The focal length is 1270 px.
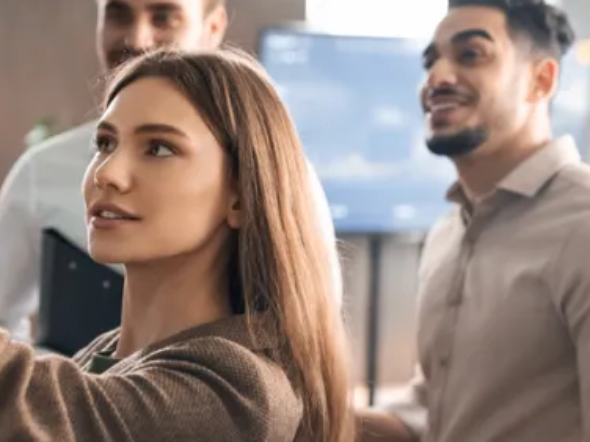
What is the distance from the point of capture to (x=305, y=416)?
1.15 meters

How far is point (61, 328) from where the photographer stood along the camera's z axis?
1985mm

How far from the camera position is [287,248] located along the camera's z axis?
115cm

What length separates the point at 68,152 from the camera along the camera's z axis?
2.13 m

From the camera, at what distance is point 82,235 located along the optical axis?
207 cm

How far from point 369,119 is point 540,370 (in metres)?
3.51

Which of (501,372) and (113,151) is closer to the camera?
(113,151)

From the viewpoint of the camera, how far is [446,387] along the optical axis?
196 cm

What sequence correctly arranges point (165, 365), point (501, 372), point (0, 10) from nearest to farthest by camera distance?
point (165, 365) < point (501, 372) < point (0, 10)

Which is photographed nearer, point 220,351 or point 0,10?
point 220,351

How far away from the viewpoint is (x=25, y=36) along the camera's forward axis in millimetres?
5287

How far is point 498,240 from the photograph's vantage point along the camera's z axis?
195 centimetres

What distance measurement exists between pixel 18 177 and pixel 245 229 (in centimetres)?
108

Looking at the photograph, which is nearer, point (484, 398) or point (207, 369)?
point (207, 369)

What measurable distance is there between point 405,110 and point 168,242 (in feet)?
14.0

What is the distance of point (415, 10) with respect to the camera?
19.2 feet

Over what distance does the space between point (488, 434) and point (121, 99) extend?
3.10 feet

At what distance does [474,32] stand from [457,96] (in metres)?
0.11

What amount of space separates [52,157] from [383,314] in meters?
3.55

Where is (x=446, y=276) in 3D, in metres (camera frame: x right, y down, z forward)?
(0.24, 0.09, 2.05)

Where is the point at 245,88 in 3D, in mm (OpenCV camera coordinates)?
(-46, -122, 1177)

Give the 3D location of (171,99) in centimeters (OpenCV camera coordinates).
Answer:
(-11, -11, 115)

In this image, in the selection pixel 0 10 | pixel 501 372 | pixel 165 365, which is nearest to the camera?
pixel 165 365
